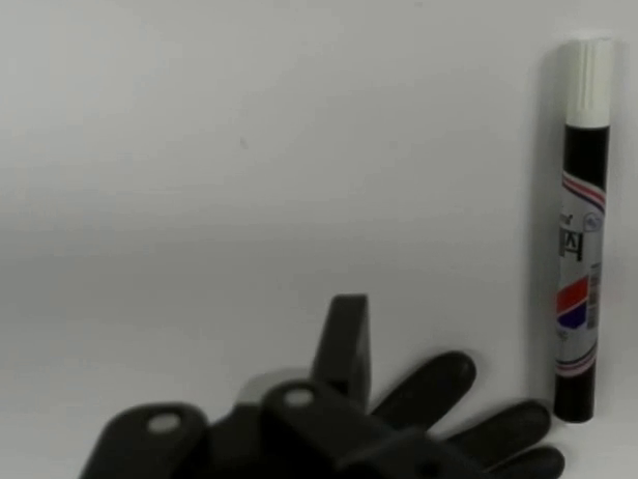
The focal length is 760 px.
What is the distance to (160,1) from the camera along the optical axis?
271mm

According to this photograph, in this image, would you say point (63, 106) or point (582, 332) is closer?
point (582, 332)

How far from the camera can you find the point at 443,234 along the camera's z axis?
0.923ft

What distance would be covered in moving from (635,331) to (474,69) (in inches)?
4.68

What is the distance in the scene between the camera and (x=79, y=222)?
308 millimetres

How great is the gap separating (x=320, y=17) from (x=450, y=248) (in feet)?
0.313

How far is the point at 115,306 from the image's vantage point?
1.045 feet

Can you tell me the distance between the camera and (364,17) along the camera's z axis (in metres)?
0.259

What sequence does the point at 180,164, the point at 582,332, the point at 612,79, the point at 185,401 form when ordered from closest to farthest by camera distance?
the point at 612,79, the point at 582,332, the point at 180,164, the point at 185,401

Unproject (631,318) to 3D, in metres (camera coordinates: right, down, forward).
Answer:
(0.120, 0.031, 0.279)

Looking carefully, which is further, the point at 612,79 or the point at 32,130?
the point at 32,130

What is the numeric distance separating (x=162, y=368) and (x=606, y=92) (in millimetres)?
206

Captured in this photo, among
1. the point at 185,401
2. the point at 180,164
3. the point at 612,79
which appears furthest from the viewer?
the point at 185,401

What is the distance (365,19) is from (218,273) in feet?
0.371

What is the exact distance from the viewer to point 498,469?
30.4cm

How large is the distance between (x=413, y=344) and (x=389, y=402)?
25 millimetres

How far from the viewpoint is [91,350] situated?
1.078 ft

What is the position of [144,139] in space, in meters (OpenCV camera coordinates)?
(-0.062, -0.037, 0.290)

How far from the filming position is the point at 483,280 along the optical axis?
0.285m

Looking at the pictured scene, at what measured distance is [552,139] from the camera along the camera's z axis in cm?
26.1

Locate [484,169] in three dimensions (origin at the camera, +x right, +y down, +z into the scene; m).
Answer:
(0.060, -0.025, 0.270)

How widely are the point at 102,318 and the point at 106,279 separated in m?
0.018

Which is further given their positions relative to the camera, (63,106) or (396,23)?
(63,106)
